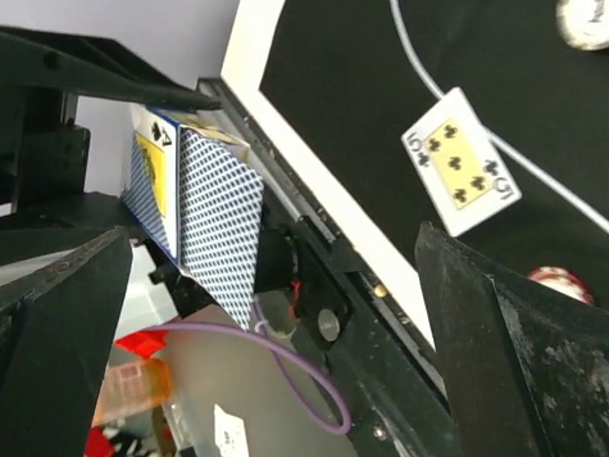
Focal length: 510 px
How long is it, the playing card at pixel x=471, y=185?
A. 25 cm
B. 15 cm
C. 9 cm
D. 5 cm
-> C. 9 cm
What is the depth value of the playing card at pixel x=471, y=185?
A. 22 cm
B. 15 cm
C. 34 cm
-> C. 34 cm
